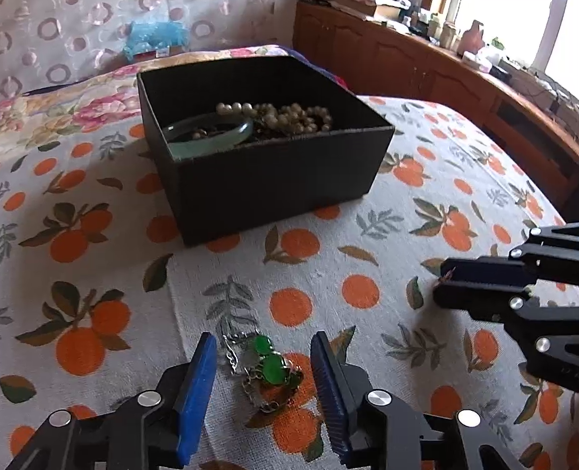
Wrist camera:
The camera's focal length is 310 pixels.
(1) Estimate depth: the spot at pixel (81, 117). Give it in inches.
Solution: about 30.2 in
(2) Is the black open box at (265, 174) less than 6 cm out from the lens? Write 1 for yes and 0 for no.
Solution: 0
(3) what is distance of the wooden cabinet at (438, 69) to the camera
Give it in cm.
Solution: about 113.6 cm
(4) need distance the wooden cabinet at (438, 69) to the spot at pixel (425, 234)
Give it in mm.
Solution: about 1349 mm
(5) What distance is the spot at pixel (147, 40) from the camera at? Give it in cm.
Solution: about 142.3 cm
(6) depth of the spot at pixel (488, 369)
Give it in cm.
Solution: about 13.7 cm
